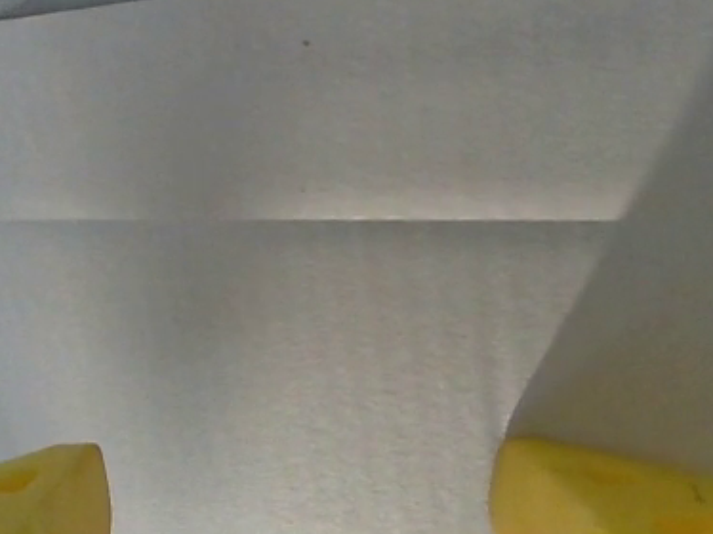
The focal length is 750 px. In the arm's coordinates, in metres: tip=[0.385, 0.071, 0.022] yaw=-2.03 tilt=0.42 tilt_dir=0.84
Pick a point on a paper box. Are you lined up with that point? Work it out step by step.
Paper box: at (269, 245)
Spot straight below the gripper: (336, 435)
Error right in the picture ≈ -0.008 m
Error up in the picture ≈ 0.027 m
Picture right, in the arm's axes = (cos(yaw), sin(yaw)) = (cos(-2.03), sin(-2.03)) = (-0.443, -0.896)
Picture up, in the arm's axes = (-sin(yaw), cos(yaw)) = (0.896, -0.443)
Move = error right × picture right + error up × picture up = -0.008 × (-0.443, -0.896) + 0.027 × (0.896, -0.443) = (0.028, -0.005) m
Target = tip + move = (0.385, 0.071) + (0.028, -0.005) = (0.413, 0.066) m
Distance to move = √(0.028² + (-0.005)²) = 0.028 m
Lined up (within 0.02 m)? 0.028 ≥ 0.02, so no
